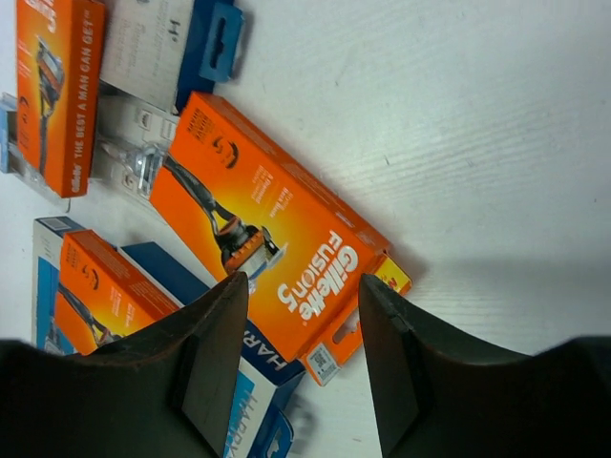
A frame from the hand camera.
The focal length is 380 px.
Q: If a curtain were drawn across the photo starting from the left edge, would the orange pack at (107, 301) be hidden before the centre is?
A: yes
Q: Is more or less of the orange pack found on the photo's right half than on its left half?
A: less
